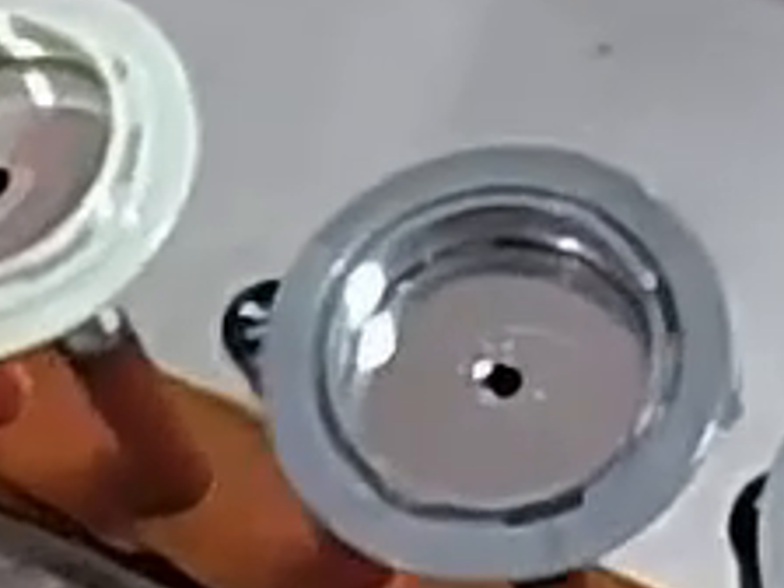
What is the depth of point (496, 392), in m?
0.39
